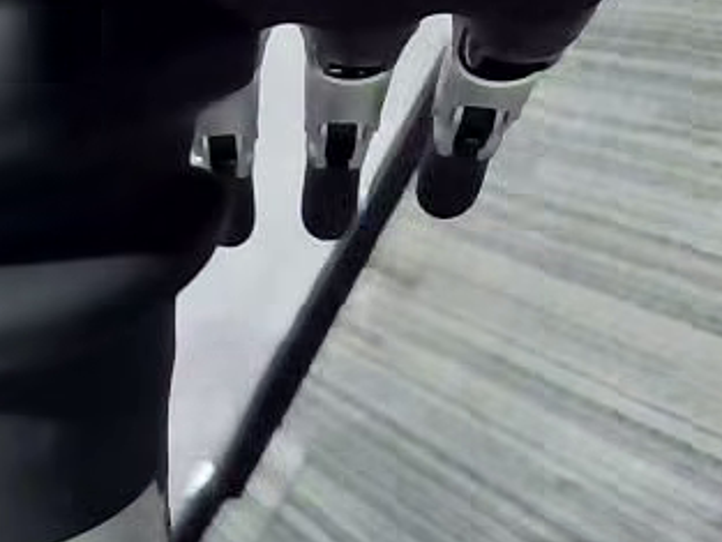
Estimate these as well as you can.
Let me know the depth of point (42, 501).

5.4 centimeters

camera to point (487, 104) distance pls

15.1 centimeters

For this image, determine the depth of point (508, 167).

74.9 centimeters

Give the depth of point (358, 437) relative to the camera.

71.2 centimeters

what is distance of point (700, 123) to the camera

68.1 centimeters

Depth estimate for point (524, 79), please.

14.2 centimeters

